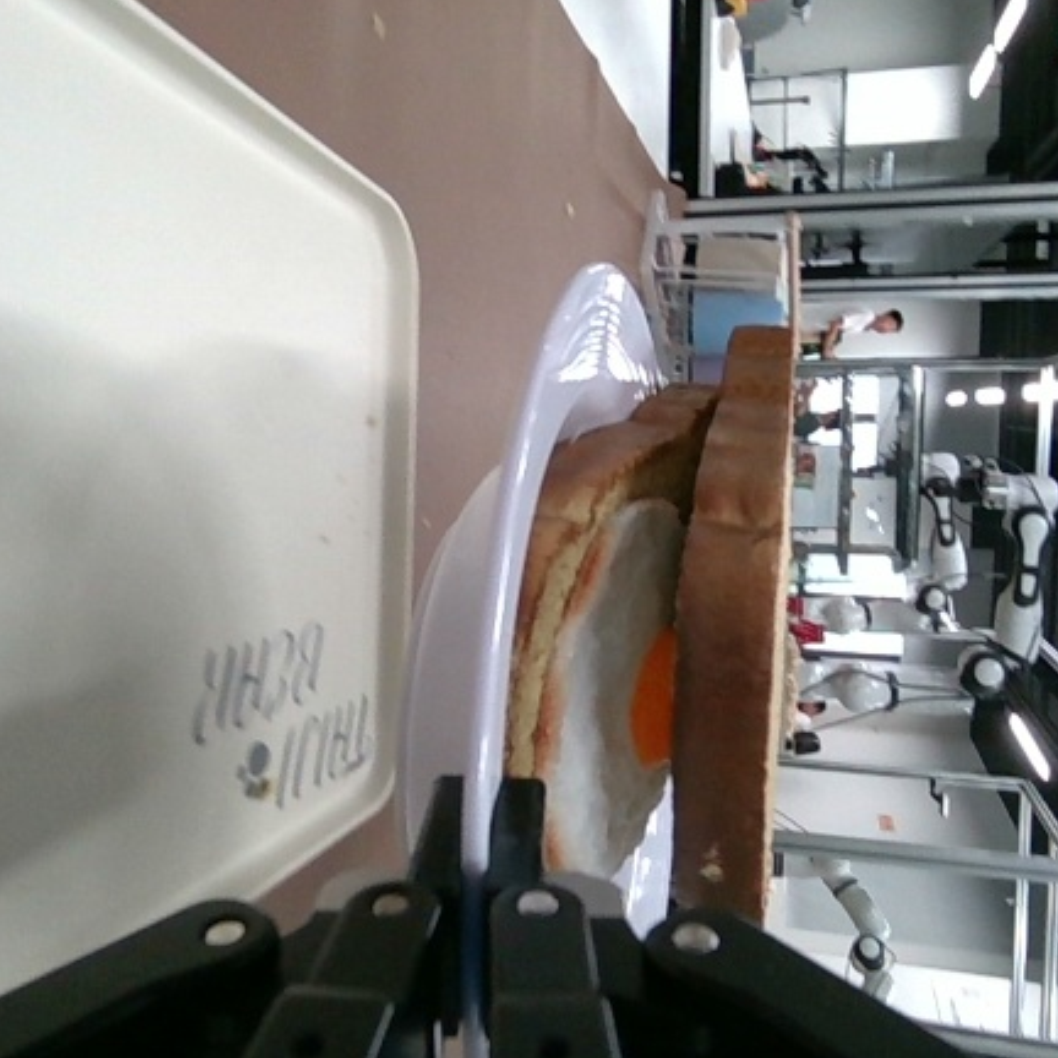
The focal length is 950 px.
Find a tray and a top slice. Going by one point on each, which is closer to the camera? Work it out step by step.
Tray: pixel (50, 520), depth ≈ 24.1 cm
Top slice: pixel (740, 618), depth ≈ 19.8 cm
Compare the depths: 19.8 < 24.1
Closer to the camera: top slice
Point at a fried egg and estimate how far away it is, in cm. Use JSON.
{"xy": [628, 718], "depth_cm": 21.4}
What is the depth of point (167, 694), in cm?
28.9
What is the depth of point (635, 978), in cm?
11.1
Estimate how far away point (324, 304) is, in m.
0.376
